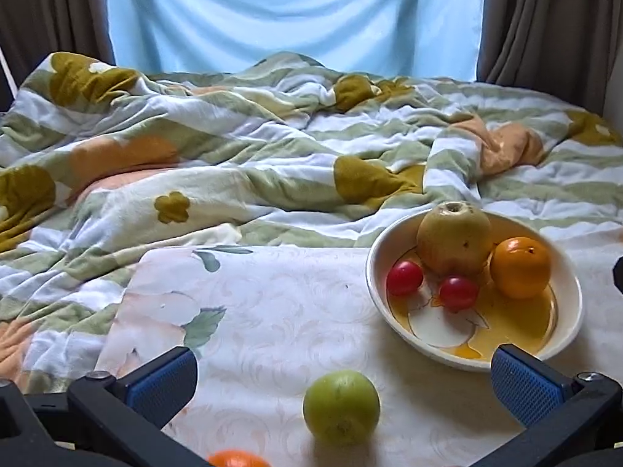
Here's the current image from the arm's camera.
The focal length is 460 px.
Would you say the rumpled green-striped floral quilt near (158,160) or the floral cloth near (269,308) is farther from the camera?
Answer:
It would be the rumpled green-striped floral quilt.
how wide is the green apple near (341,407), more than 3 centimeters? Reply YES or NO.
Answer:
YES
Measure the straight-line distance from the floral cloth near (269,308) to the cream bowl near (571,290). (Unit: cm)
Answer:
Close to 26.9 centimeters.
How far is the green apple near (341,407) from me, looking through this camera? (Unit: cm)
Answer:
Depth: 27.6 centimeters.
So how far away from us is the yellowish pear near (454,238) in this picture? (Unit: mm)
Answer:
387 millimeters.
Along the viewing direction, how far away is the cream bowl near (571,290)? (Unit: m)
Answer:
Looks like 0.376 meters.
